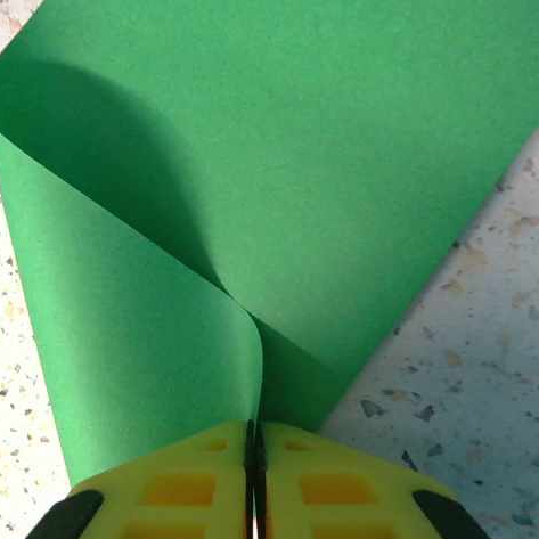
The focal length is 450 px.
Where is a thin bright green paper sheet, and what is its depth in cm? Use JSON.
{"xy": [222, 168], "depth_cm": 8.9}
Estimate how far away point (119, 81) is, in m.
0.09
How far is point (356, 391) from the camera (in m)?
0.09
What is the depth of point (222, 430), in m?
0.08
